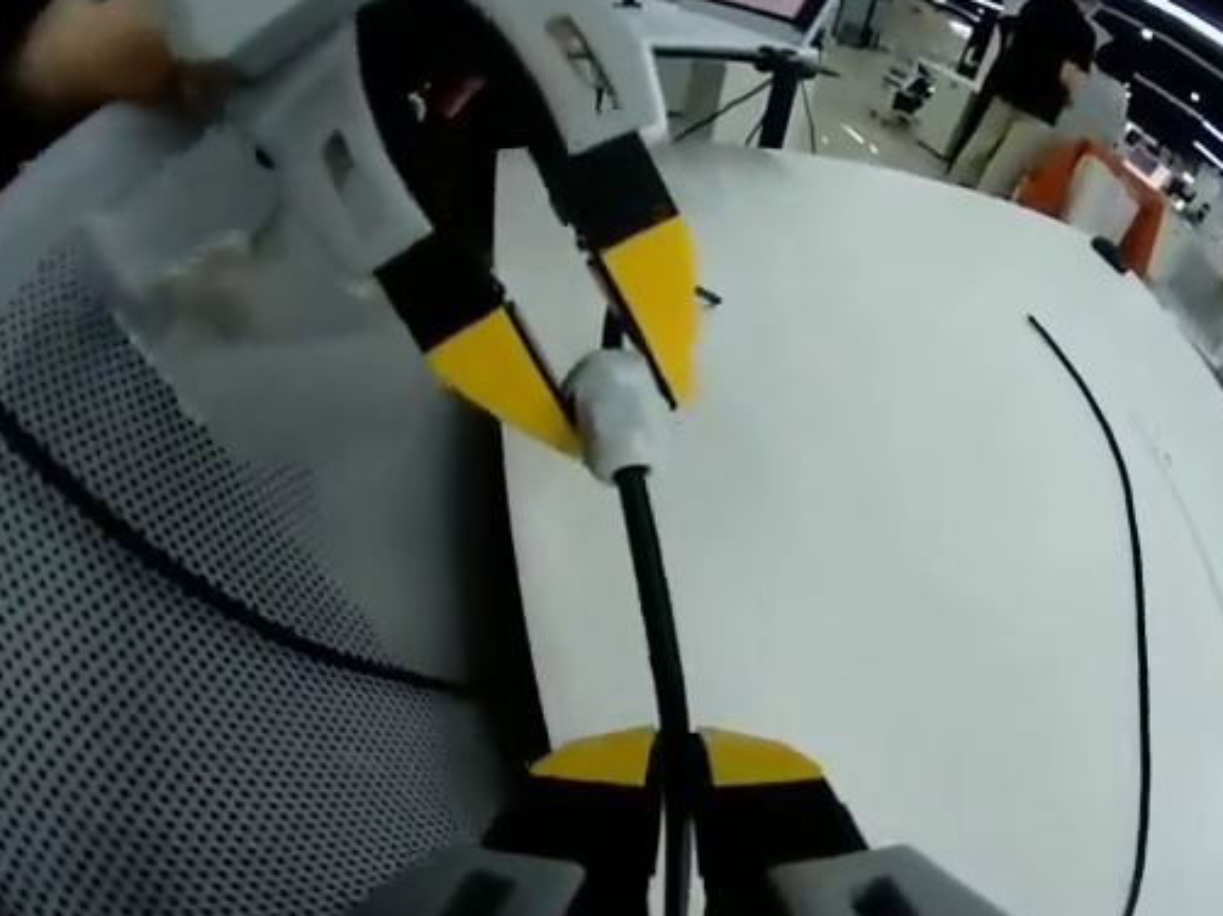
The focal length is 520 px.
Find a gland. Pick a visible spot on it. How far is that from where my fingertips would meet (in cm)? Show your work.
Where the fingertips would meet: pixel (699, 740), depth ≈ 12.5 cm
Gland: pixel (617, 415), depth ≈ 10.8 cm
Ahead = object depth - fingertip depth = 10.8 - 12.5 = -1.7 cm
Right of the fingertips ≈ -1.8 cm
Down from the fingertips ≈ -8.1 cm
Total distance = √(ahead² + right² + down²) = √((-1.7)² + (-1.8)² + (-8.1)²) = 8.5 cm
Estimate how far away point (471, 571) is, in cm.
21.4
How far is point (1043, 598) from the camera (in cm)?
24.9
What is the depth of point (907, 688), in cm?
21.3
